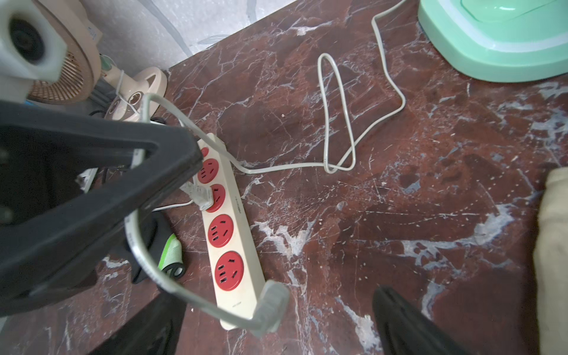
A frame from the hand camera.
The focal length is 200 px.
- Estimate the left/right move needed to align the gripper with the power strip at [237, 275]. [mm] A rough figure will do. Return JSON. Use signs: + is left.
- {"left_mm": 42}
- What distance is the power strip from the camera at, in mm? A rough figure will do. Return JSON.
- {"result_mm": 207}
